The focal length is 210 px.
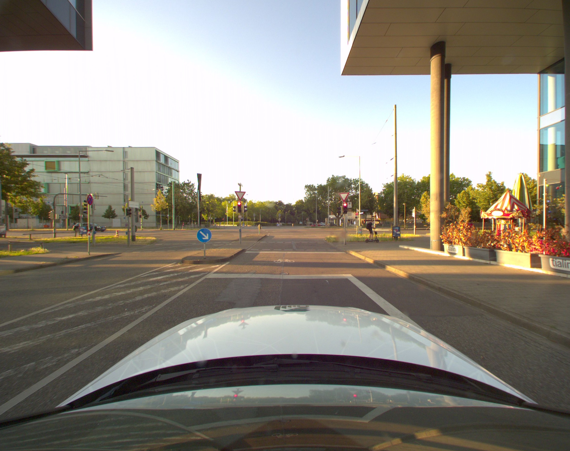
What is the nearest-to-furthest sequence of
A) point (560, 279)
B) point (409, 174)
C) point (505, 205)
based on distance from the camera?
point (560, 279) → point (505, 205) → point (409, 174)

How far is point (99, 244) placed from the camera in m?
16.5

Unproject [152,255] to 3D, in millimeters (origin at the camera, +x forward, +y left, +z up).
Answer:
(11159, 7128, -1615)

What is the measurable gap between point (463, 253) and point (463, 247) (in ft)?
0.82

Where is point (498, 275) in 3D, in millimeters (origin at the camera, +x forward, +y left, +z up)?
(5574, -5465, -1311)

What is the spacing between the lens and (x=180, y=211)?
207ft

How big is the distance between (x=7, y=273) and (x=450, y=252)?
16931 millimetres

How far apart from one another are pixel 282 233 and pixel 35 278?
2377 centimetres

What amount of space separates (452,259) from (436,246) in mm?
3464

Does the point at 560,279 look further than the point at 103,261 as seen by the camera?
No

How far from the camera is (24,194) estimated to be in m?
25.7

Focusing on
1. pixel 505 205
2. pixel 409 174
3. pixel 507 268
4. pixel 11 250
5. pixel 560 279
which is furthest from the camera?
pixel 409 174

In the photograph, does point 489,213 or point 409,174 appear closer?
point 489,213

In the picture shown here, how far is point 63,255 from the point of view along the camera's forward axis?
36.0ft

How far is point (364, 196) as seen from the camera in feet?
197

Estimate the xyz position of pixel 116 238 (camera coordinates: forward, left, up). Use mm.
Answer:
(21125, 17079, -1407)

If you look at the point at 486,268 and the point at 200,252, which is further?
the point at 200,252

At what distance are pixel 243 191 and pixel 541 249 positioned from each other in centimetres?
1486

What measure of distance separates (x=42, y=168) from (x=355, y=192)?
4046 inches

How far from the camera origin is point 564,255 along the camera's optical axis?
5561 millimetres

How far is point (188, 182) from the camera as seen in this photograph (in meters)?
73.4

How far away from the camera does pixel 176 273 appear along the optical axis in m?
6.55

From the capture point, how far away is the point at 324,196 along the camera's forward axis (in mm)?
65225
